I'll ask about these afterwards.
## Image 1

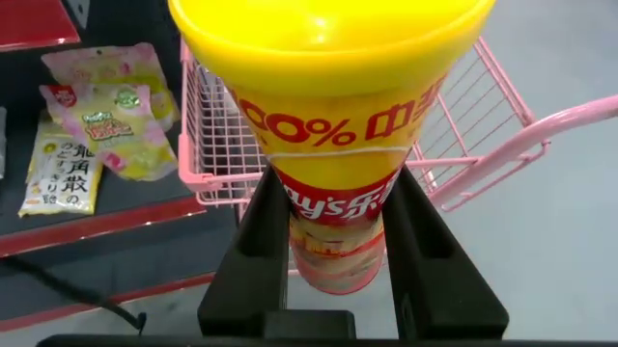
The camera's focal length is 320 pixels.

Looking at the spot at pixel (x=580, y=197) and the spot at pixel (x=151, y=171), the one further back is the spot at pixel (x=580, y=197).
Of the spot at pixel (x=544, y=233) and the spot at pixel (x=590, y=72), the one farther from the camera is the spot at pixel (x=590, y=72).
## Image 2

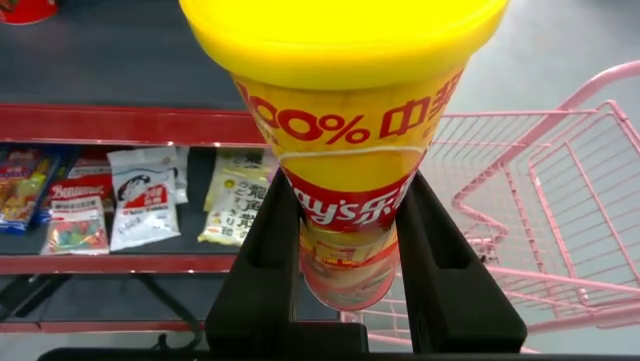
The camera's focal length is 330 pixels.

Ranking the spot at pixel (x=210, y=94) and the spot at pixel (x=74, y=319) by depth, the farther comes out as the spot at pixel (x=74, y=319).
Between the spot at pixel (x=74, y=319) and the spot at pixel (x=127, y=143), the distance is 0.919 m.
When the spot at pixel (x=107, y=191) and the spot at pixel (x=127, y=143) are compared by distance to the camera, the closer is the spot at pixel (x=127, y=143).
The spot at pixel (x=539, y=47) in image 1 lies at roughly 1.677 m from the camera.
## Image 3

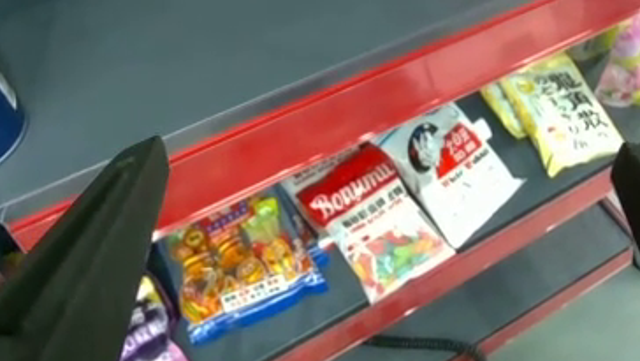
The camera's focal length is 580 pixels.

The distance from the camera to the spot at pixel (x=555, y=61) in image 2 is 2.168 m.
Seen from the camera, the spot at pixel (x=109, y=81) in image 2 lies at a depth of 0.346 m.
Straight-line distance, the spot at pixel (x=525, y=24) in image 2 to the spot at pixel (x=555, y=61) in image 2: 0.426 m.
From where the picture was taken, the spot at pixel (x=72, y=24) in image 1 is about 0.270 m away.
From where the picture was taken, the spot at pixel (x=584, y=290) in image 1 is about 1.039 m away.
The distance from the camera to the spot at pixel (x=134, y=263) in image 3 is 0.110 m.
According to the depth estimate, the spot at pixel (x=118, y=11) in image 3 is 0.362 m from the camera.
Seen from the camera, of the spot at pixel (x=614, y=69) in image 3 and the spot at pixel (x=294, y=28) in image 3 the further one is the spot at pixel (x=614, y=69) in image 3.
